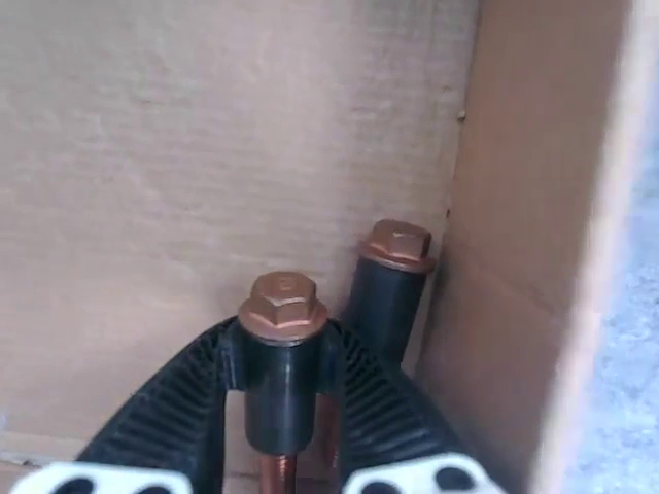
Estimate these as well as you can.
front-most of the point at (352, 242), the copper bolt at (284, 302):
the copper bolt at (284, 302)
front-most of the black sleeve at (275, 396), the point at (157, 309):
the black sleeve at (275, 396)
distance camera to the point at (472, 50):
4.8 inches
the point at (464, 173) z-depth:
4.8 inches
